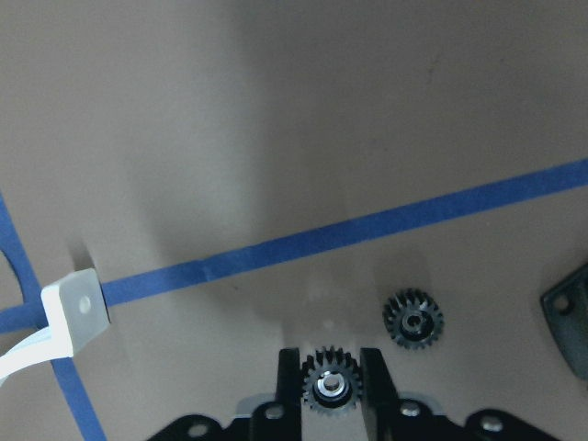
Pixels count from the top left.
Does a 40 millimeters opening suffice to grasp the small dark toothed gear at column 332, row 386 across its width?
yes

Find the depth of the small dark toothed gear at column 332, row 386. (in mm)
146

